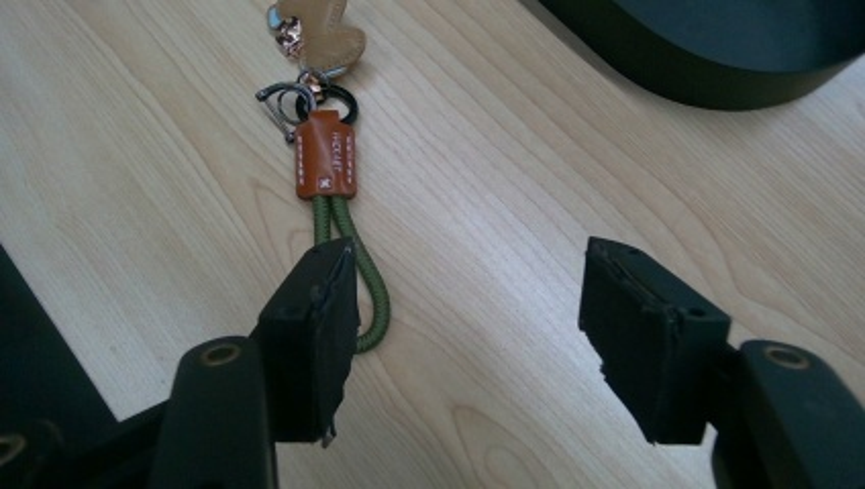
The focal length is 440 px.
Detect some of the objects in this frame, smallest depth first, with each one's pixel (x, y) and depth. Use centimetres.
- green cord keychain: [311, 33], 20.4 cm
- dark green tray: [702, 53], 20.8 cm

